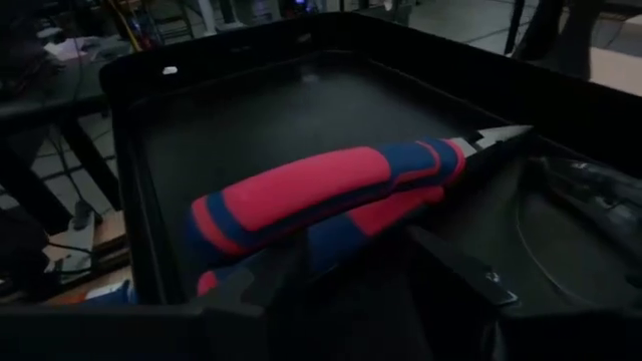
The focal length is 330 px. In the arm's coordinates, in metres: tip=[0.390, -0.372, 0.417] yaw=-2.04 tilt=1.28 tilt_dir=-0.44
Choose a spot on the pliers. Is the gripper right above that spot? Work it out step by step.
Pliers: at (321, 196)
Going straight down, the gripper lands at: (354, 237)
Offset right in the image: about -0.009 m
Offset up in the image: about -0.002 m
Image right, in the arm's axes = (cos(yaw), sin(yaw)) = (cos(-2.04), sin(-2.04)) = (-0.452, -0.892)
Image up, in the arm's axes = (-sin(yaw), cos(yaw)) = (0.892, -0.452)
Move = offset right * image right + offset up * image up = -0.009 * (-0.452, -0.892) + (-0.002) * (0.892, -0.452) = (0.002, 0.009) m
Goal = tip + move = (0.390, -0.372) + (0.002, 0.009) = (0.392, -0.363) m
Length of the move = sqrt(0.002^2 + 0.009^2) = 0.009 m
Lined up (within 0.02 m)? 0.009 < 0.02, so yes
